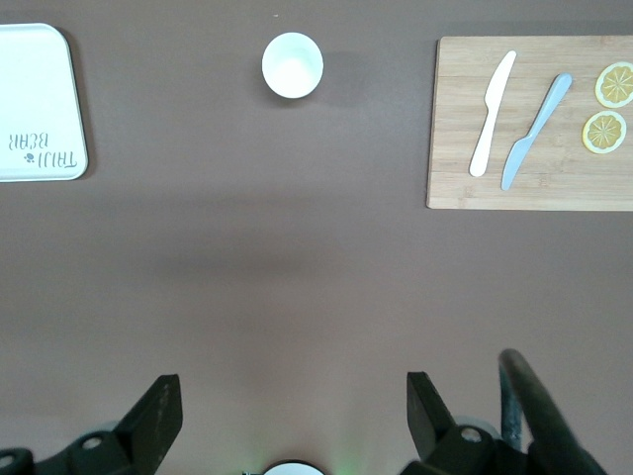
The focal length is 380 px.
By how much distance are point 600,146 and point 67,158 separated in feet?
2.624

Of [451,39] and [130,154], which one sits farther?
[130,154]

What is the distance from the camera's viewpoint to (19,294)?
2.131ft

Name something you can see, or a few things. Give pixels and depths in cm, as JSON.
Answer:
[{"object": "tray", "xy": [35, 90], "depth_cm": 56.8}]

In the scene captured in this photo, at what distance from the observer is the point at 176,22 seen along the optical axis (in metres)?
0.543

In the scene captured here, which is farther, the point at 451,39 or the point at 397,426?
the point at 397,426

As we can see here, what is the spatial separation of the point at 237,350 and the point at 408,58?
0.536 metres

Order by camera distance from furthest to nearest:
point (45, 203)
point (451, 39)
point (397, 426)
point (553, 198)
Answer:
1. point (397, 426)
2. point (45, 203)
3. point (553, 198)
4. point (451, 39)

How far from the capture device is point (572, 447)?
90mm

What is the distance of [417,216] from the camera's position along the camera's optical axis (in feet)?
1.948

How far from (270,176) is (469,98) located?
309mm

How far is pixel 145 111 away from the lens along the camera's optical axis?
0.573 meters

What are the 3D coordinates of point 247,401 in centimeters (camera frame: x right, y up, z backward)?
(-12.7, -29.0, -68.1)

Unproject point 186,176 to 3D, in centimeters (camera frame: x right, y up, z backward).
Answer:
(-20.5, 9.7, -59.3)

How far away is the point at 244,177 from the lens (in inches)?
23.22

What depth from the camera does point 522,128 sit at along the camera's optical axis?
1.794 ft

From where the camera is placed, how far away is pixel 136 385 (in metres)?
0.682

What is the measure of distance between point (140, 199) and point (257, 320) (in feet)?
0.888
